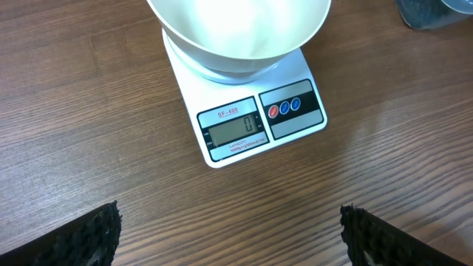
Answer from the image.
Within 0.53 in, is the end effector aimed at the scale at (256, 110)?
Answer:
No
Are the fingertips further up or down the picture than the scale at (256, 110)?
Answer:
Down
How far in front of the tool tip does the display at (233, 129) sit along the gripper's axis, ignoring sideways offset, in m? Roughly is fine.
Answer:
0.16 m
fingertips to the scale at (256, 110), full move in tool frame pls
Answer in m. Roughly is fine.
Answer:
0.02 m right; 0.02 m down; 0.18 m forward
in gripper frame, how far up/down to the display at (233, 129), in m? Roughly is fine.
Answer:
0.04 m down
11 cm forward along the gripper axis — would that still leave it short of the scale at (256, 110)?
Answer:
Yes
